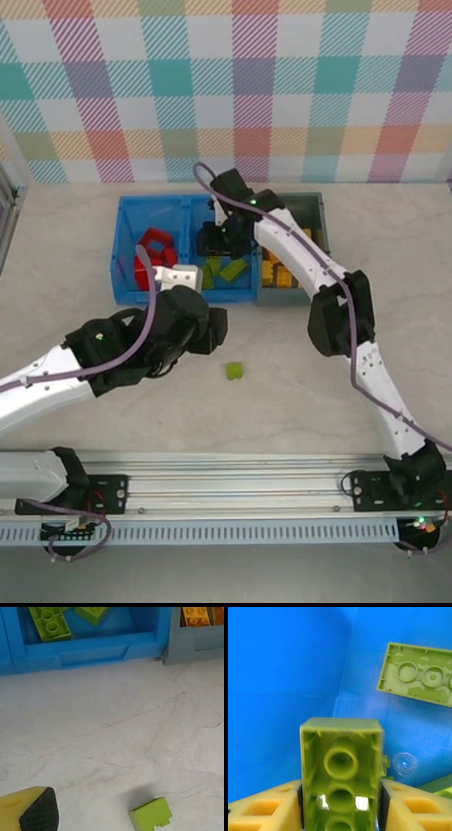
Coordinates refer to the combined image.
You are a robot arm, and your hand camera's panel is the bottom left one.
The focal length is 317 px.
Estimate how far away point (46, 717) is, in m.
0.326
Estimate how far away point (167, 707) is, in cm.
36.0
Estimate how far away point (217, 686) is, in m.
0.385
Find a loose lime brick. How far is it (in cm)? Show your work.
Pixel: (150, 815)
Endpoints: (145, 804), (156, 826)
Size in the image = √((156 - 145)² + (826 - 804)²) = 25 px
Physical size ≈ 2.1 cm
Distance = focal length · physical size / size in the image = 317 · 2.1 / 25 = 26.6 cm
